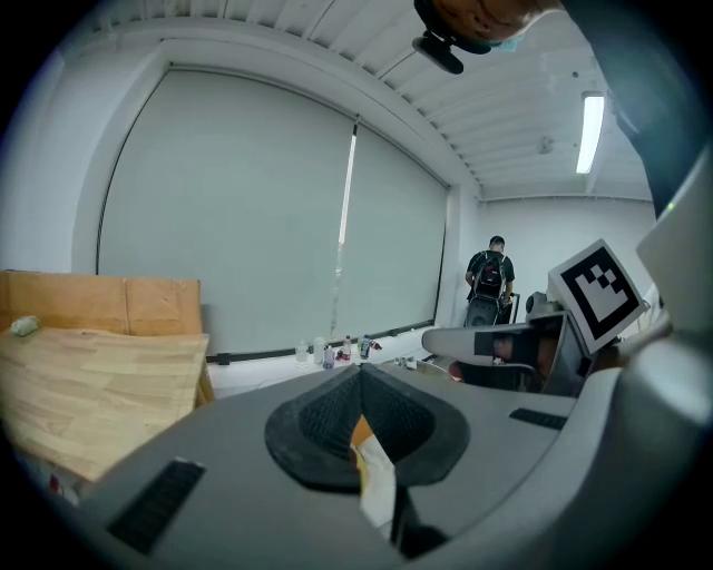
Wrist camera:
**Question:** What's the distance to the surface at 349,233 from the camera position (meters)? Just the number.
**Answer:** 1.377

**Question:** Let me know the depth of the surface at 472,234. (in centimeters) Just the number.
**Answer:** 255.9

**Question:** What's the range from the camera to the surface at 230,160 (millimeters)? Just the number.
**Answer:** 772

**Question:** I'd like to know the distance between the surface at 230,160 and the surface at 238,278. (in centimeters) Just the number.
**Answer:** 77.4

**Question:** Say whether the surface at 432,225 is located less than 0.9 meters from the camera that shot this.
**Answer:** No.

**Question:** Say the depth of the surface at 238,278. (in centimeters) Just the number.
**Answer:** 94.1

